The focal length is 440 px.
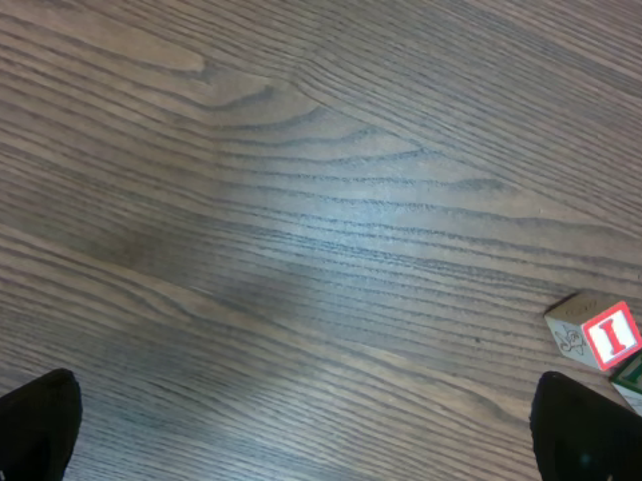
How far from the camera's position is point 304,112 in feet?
0.80

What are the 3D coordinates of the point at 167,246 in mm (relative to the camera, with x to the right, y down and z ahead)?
(-84, 3, 233)

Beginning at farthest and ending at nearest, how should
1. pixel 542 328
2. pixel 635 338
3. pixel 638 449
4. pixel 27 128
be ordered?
pixel 542 328 → pixel 635 338 → pixel 27 128 → pixel 638 449

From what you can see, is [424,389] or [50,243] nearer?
[50,243]

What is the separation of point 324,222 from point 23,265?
0.16 metres

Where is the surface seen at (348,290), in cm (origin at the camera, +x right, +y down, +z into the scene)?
(1.5, 2.9, 25.1)

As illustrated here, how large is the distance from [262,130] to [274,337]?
0.381ft

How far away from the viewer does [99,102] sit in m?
0.23

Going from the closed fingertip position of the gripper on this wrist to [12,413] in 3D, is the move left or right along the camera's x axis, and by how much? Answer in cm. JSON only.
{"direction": "left", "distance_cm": 4.6}

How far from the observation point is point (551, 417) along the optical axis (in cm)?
8.4

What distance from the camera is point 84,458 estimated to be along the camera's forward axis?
0.748ft

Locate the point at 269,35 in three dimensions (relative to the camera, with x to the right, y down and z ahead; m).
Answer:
(-0.029, -0.114, 0.240)

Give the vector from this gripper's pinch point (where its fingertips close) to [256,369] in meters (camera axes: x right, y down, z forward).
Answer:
(-0.031, 0.039, 0.148)

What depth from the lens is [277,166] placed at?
242 millimetres

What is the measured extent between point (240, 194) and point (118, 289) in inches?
3.29

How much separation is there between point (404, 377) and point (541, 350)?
8.8 centimetres

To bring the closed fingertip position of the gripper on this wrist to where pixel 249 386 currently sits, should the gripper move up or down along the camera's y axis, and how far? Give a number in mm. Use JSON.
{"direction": "down", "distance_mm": 49}

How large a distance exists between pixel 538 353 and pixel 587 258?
0.07 meters

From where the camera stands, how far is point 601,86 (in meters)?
0.28

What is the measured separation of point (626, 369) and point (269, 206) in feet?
0.79

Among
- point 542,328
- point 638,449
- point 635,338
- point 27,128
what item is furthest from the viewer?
point 542,328

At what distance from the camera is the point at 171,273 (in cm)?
23.4

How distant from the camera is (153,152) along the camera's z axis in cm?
23.1

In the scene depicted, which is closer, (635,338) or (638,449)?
(638,449)

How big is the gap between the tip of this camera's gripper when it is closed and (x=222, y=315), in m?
0.15

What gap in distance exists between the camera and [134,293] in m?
0.23

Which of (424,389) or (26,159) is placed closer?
(26,159)
